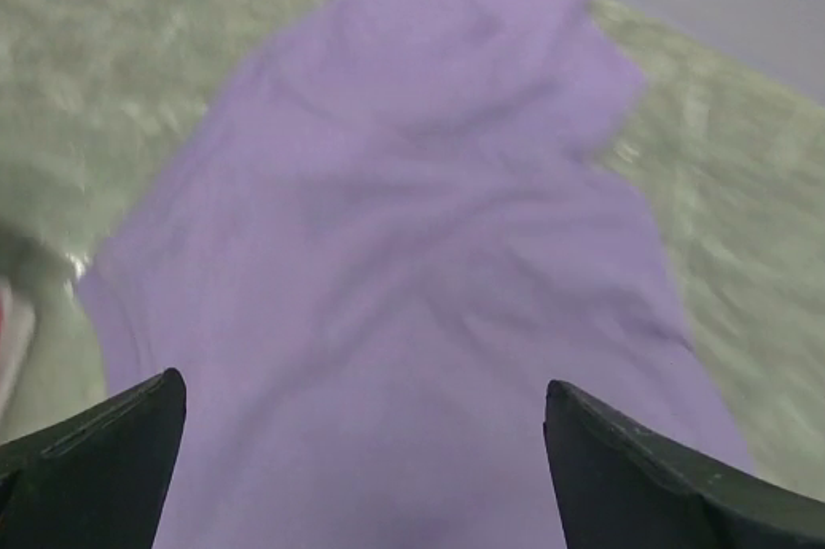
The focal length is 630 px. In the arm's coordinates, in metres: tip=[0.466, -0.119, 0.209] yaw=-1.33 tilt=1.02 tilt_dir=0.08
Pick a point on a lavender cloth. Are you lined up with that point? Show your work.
Lavender cloth: at (384, 242)
Where the gripper would land if it went straight down: (288, 391)
Error right in the picture ≈ 0.051 m
Error up in the picture ≈ 0.083 m
Picture right, in the arm's axes = (cos(yaw), sin(yaw)) = (cos(-1.33), sin(-1.33)) = (0.238, -0.971)
Picture up, in the arm's axes = (-sin(yaw), cos(yaw)) = (0.971, 0.238)
Move = error right × picture right + error up × picture up = 0.051 × (0.238, -0.971) + 0.083 × (0.971, 0.238) = (0.093, -0.030) m
Goal = tip + move = (0.466, -0.119) + (0.093, -0.030) = (0.559, -0.149) m
Distance to move = √(0.093² + (-0.030)²) = 0.098 m
Lined up (within 0.02 m)? 0.098 ≥ 0.02, so no
